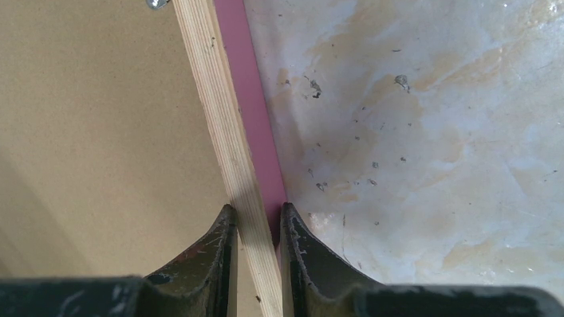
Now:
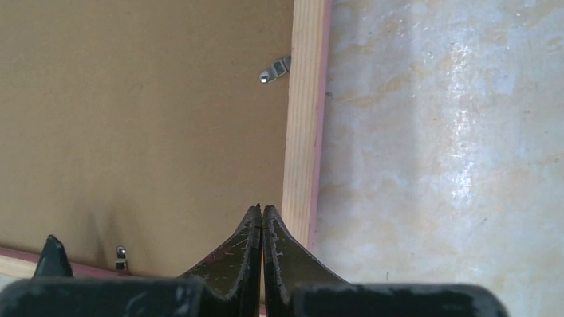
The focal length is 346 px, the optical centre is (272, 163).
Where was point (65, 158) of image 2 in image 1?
hidden
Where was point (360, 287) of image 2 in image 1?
on the gripper
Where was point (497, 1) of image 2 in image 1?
out of view
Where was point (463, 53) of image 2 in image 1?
out of view
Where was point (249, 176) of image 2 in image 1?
hidden
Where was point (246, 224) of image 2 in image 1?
on the gripper
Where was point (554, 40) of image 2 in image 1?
out of view
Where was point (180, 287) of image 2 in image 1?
on the gripper
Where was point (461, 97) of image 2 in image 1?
out of view
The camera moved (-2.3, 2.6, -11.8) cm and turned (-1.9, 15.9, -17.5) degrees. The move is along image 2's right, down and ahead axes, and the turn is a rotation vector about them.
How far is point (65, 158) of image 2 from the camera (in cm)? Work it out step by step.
Match in image 1: hidden, so can't triangulate
Depth by eye ≈ 29.9 cm
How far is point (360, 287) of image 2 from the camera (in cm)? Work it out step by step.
Match in image 1: it moves with the camera, so can't triangulate
Depth by eye ≈ 3.3 cm
